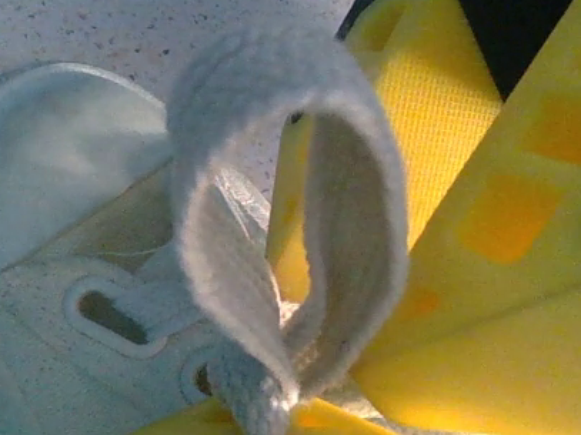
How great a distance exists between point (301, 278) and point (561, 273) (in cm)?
4.8

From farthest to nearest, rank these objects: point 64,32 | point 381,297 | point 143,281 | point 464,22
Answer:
point 64,32
point 143,281
point 464,22
point 381,297

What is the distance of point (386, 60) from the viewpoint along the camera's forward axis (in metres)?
0.097

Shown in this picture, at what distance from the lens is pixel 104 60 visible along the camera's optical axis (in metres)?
0.207

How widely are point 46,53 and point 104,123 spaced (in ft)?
0.270

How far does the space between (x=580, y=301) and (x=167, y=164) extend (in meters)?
0.106

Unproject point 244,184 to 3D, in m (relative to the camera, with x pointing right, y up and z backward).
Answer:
(-0.013, 0.010, -0.162)

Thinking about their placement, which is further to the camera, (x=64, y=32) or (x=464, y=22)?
(x=64, y=32)

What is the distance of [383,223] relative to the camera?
0.201ft

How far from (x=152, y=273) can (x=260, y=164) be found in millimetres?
105

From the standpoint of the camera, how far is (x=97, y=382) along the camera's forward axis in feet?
0.374

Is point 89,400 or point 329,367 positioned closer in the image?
point 329,367

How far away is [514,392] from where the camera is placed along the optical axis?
0.065 metres

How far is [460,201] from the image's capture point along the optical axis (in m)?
0.069

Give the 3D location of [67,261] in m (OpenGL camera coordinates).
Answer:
(-0.049, -0.010, -0.119)

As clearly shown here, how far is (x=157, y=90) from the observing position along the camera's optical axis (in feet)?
0.697

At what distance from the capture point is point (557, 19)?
0.108 m
